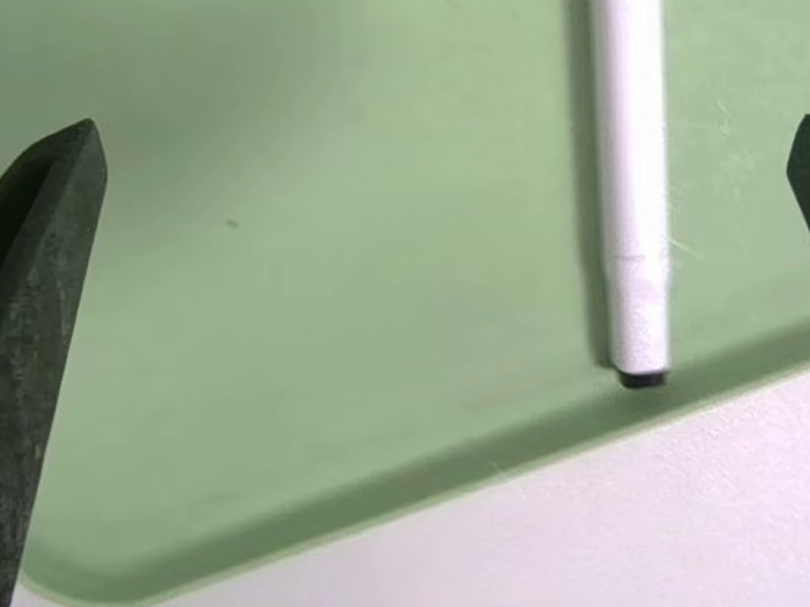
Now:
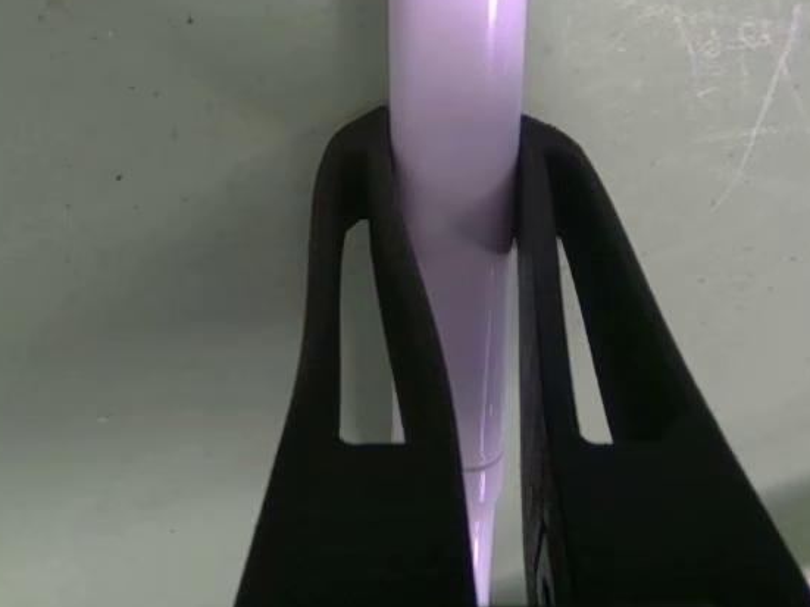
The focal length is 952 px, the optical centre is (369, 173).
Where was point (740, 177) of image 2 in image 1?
[798, 98]
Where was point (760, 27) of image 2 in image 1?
[803, 20]
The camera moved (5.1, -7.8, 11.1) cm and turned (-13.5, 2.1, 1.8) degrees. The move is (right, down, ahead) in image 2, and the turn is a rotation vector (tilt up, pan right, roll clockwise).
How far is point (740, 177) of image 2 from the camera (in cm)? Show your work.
Match in image 1: (798, 98)
Lens distortion: small
With the camera's turn undone = (798, 98) rotated by (13.5, -2.1, -1.8) degrees = (770, -147)
Parallax in y = -147 − 177 = -324 px
Pixels from centre = -147 − 173 = -320 px
Depth = (focal length × move down − pixels from centre × move ahead) / parallax = (952 × (-7.8) − (-320) × 11.1) / (-324) = (-7425.6 − (-3552)) / (-324) = -3873.6 / (-324) = 12.0 cm
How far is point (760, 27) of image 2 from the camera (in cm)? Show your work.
Match in image 1: (803, 20)
Lens distortion: small
With the camera's turn undone = (803, 20) rotated by (13.5, -2.1, -1.8) degrees = (781, -233)
Parallax in y = -233 − 27 = -260 px
Pixels from centre = -233 − 173 = -406 px
Depth = (focal length × move down − pixels from centre × move ahead) / parallax = (952 × (-7.8) − (-406) × 11.1) / (-260) = (-7425.6 − (-4506.6)) / (-260) = -2919 / (-260) = 11.2 cm
